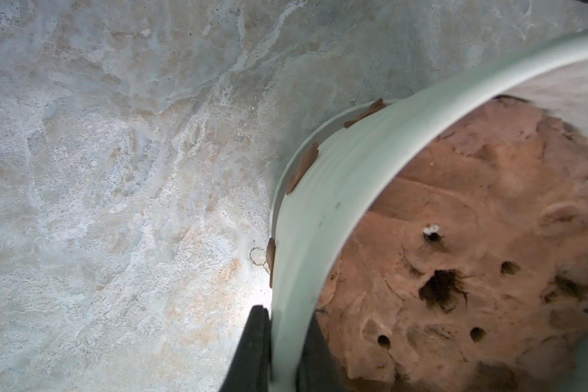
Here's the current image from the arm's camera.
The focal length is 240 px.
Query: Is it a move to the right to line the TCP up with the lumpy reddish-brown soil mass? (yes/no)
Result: yes
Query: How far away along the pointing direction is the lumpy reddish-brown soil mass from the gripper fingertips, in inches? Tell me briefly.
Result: Something like 0.8 inches.
